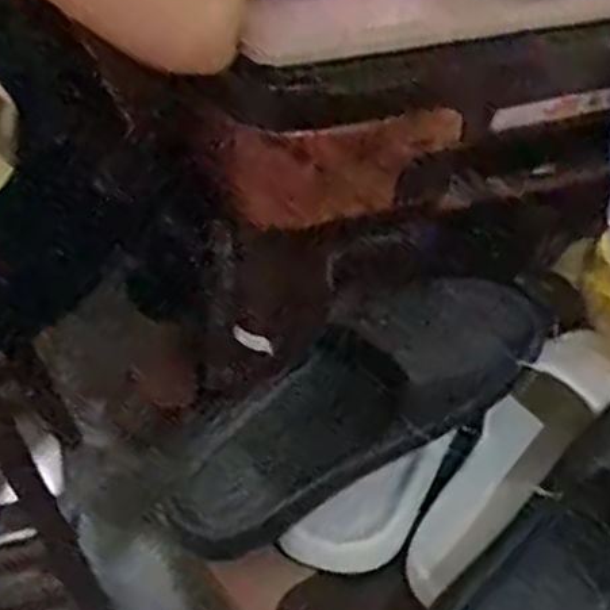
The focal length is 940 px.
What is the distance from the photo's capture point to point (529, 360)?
62.5 cm

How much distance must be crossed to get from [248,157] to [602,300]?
1.032 feet

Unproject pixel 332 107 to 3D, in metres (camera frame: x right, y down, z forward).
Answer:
(0.017, -0.114, 0.570)

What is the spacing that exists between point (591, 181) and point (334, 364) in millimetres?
253

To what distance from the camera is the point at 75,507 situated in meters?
1.234

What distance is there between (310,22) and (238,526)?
31.6 centimetres

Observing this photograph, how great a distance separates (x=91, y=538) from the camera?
1.261 m

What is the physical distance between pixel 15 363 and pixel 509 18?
0.643 metres

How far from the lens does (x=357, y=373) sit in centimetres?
59.8

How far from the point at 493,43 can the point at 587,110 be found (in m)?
0.108

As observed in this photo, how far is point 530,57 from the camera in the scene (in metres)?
0.629

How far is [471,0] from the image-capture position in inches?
25.18

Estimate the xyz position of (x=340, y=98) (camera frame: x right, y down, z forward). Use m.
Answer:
(0.021, -0.119, 0.568)

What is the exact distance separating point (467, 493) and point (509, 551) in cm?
10.1

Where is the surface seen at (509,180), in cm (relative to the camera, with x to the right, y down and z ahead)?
(14.5, -8.7, 67.5)

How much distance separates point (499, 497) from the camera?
24.45 inches

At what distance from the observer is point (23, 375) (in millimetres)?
1061

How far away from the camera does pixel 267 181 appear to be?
58.6 cm

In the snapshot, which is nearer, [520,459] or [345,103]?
[345,103]
